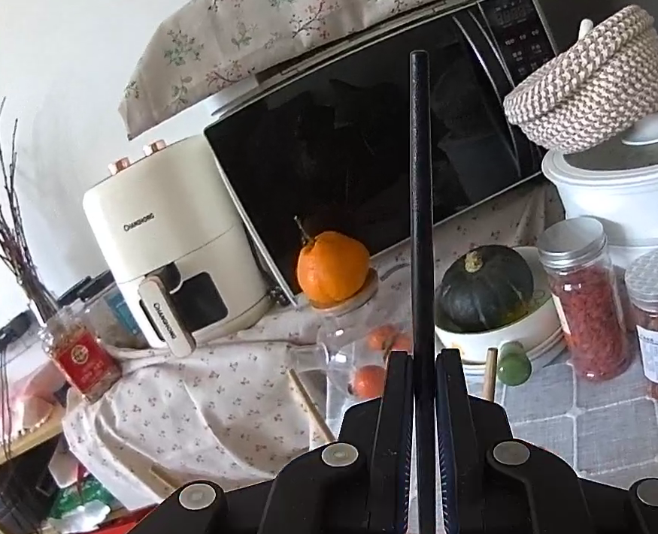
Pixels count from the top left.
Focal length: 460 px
- sensor-to-point (574, 79) distance (centimetres): 31.0
- point (313, 475) distance from lens (centimetres): 7.4
- further back: point (456, 441) or point (297, 143): point (297, 143)
- point (83, 118) vs point (140, 244) nearer: point (140, 244)
- point (137, 276) range from camera (centimetres): 63.7
